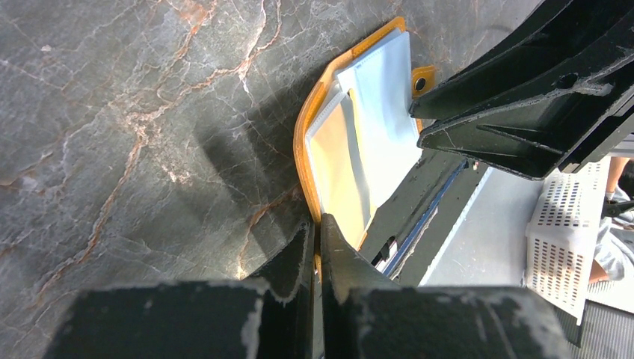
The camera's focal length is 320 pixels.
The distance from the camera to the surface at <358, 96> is 7.2 inches.
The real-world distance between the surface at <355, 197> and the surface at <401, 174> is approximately 2.4 inches.
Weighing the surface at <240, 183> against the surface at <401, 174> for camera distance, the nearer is the surface at <240, 183>.
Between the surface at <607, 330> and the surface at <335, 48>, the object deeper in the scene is the surface at <607, 330>.
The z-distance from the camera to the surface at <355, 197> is 7.6 inches.
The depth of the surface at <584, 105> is 6.7 inches.
